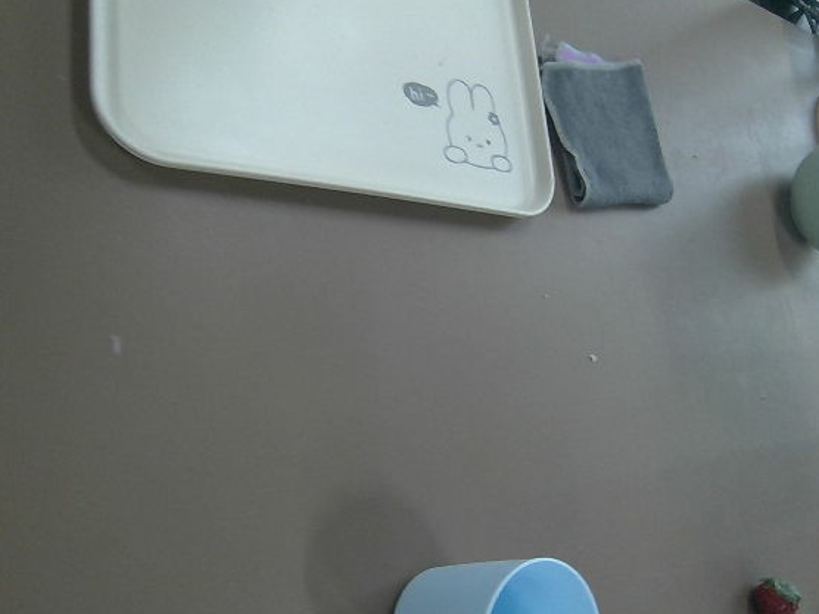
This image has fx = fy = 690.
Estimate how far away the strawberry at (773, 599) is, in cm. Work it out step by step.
Physical span: about 3.3 cm
Endpoints: (755, 608), (796, 590)
Span in pixels = sqrt((796 - 755)^2 + (608 - 590)^2) = 45 px
Depth = focal length * physical span / span in pixels = 690 * 3.3 / 45 = 50.6 cm
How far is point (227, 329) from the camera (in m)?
0.339
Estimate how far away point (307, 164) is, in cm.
38.0
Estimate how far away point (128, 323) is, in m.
0.313
